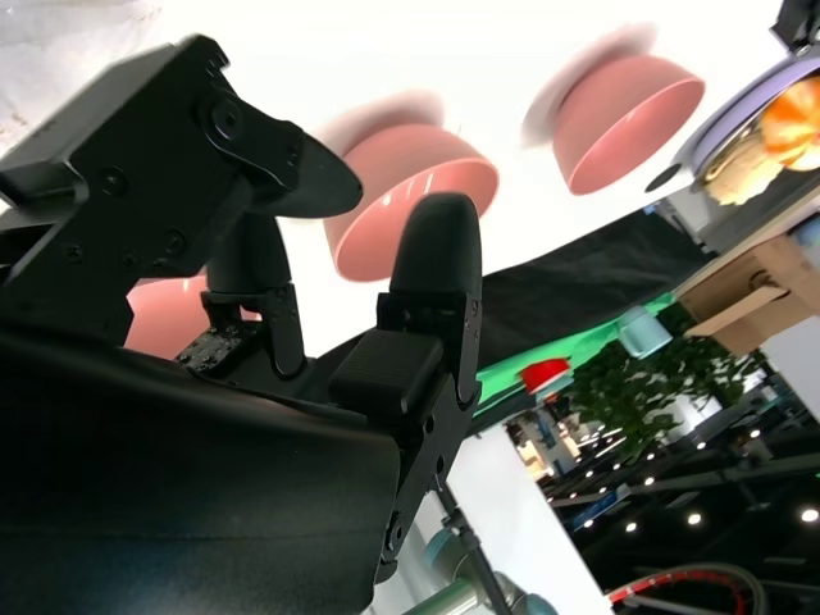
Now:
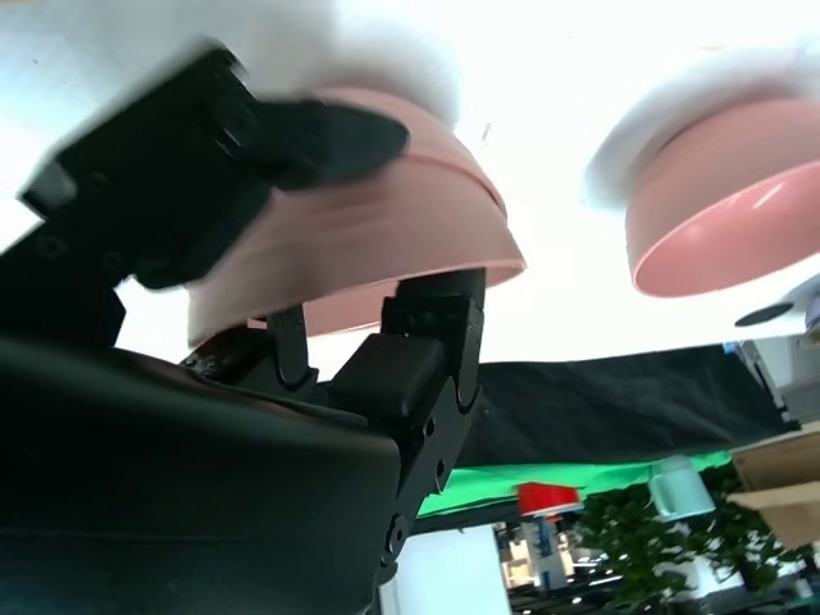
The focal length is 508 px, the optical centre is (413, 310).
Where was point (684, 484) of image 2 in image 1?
[646, 328]
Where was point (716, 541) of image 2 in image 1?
[689, 378]
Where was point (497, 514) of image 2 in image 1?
[508, 407]
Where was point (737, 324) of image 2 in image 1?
[646, 191]
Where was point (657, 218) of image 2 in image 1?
[574, 148]
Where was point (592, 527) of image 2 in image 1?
[584, 403]
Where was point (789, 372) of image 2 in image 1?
[706, 214]
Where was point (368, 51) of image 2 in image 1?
[395, 110]
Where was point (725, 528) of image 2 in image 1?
[693, 364]
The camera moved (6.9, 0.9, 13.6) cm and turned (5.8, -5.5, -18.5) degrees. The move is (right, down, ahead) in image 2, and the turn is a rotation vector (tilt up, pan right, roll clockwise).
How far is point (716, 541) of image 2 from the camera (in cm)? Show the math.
In image 1: (689, 378)
Lens distortion: small
Without the rotation = (689, 378) rotated by (-5.8, 5.5, 18.5) degrees = (716, 537)
Disparity in y = 537 - 541 = -4 px, too small to triangulate
Depth by eye ≈ 370.4 cm
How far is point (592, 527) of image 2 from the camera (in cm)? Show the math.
In image 1: (584, 403)
Lens distortion: small
Without the rotation = (584, 403) rotated by (-5.8, 5.5, 18.5) degrees = (595, 522)
Disparity in y = 522 - 527 = -5 px, too small to triangulate
Depth by eye ≈ 372.3 cm
